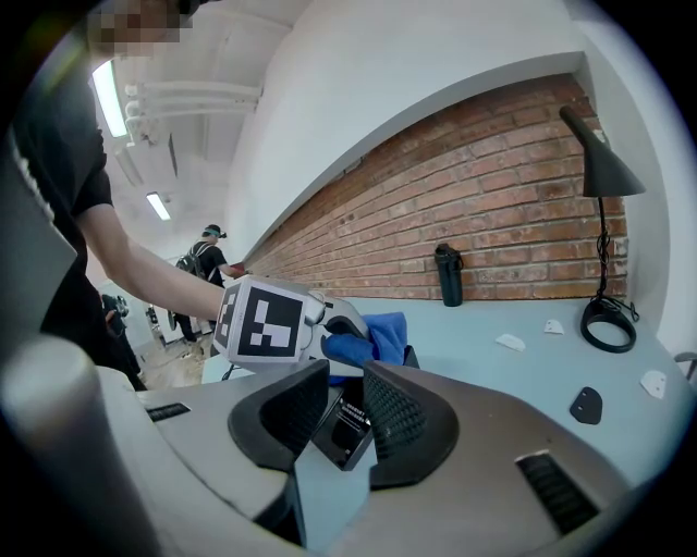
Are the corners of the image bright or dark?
The corners of the image are dark.
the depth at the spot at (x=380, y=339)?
about 21.3 centimetres
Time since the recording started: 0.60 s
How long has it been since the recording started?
It has been 0.60 s since the recording started.
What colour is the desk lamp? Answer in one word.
Black
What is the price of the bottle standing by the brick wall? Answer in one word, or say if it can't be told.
Unknown
